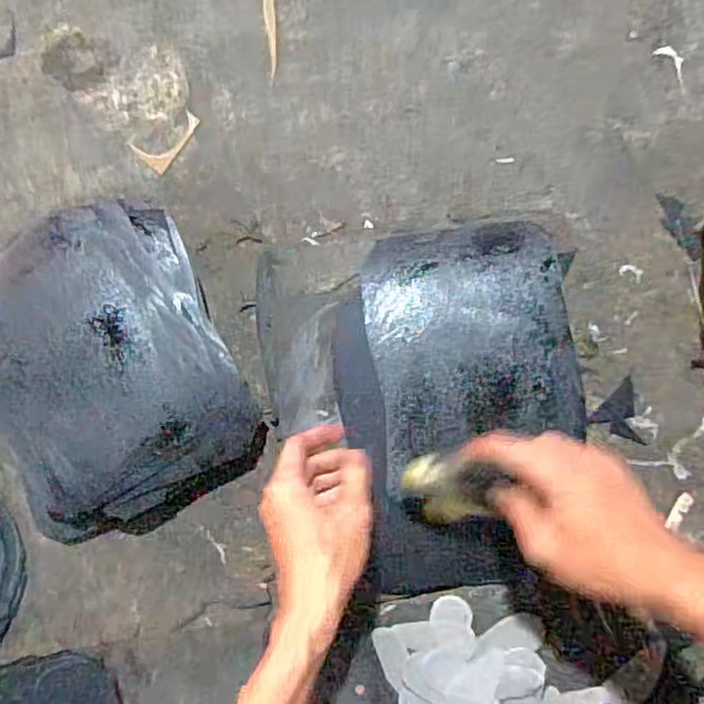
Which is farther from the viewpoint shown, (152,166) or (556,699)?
(152,166)

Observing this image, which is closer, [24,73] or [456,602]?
[456,602]

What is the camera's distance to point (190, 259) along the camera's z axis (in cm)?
58.4

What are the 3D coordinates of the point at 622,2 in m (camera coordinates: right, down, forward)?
(0.255, -0.333, 0.663)

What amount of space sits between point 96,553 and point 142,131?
41.9cm

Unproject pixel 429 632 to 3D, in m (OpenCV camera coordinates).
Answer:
(0.065, 0.244, 0.537)

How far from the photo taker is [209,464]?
56.6 cm

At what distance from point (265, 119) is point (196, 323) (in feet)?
0.754

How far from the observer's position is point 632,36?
65.9 cm

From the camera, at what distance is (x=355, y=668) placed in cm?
49.3

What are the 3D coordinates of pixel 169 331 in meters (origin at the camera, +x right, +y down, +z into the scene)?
(-0.164, -0.017, 0.551)

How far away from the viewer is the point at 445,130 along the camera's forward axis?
0.648 m

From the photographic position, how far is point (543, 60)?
0.656 m

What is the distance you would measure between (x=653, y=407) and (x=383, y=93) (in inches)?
15.52

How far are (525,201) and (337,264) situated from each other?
19.0cm

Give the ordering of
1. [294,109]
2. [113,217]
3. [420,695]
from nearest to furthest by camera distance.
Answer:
[420,695] < [113,217] < [294,109]

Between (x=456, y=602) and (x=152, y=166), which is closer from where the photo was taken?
(x=456, y=602)

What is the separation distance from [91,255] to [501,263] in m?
0.369

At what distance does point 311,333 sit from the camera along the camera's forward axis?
583 millimetres

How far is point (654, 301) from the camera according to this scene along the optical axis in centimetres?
61.6

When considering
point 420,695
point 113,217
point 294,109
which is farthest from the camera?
point 294,109

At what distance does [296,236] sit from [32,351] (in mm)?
269

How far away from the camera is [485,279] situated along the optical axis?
587 millimetres
